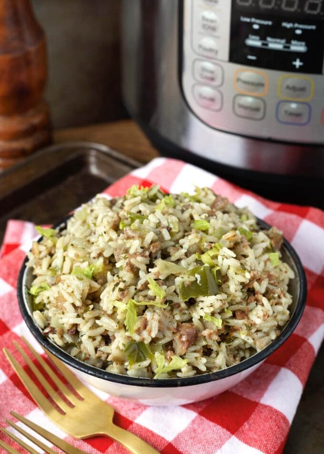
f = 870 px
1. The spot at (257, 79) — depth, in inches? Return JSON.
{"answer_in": 22.5}
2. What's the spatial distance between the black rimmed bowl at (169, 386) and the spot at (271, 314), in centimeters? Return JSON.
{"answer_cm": 7.2}
